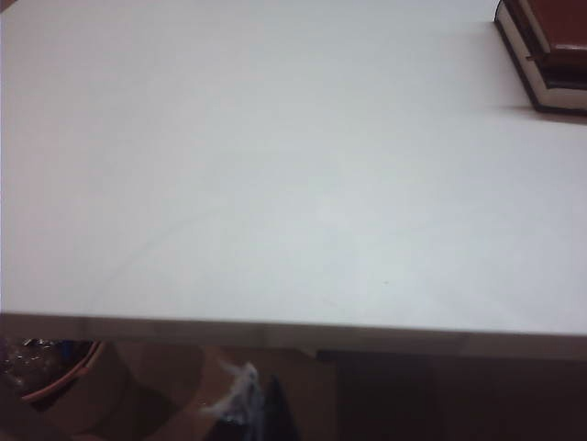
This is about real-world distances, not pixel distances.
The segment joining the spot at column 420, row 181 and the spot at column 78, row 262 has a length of 0.20 m.
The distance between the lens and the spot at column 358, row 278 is 0.21 m.
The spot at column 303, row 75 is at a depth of 0.35 m.
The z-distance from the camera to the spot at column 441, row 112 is 0.32 m.
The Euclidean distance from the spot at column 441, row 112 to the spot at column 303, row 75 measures 0.12 m.
